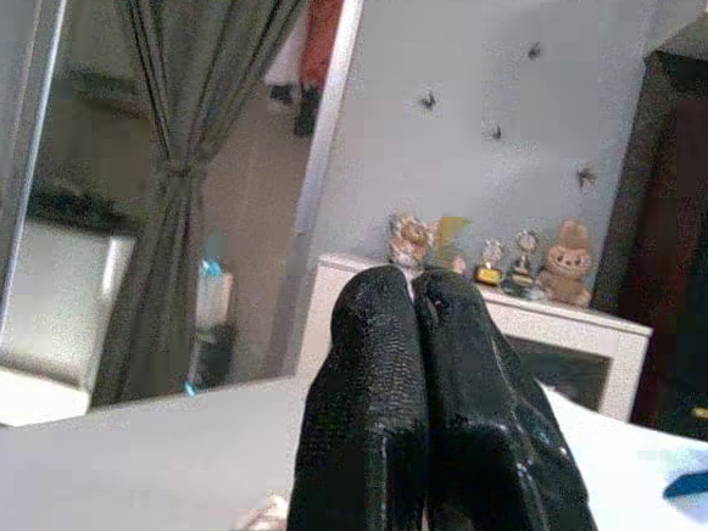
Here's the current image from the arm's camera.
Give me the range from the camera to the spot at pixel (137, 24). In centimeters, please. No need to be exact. Looks like 127cm.
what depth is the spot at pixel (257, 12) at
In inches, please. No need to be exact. Estimated at 51in.
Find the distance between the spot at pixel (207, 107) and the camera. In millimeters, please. The camera is 1320mm from the spot at pixel (207, 107).
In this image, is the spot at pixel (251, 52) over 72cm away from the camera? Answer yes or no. yes
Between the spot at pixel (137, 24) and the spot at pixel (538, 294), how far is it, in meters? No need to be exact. Looks like 1.20m.
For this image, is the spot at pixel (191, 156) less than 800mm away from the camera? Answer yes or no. no
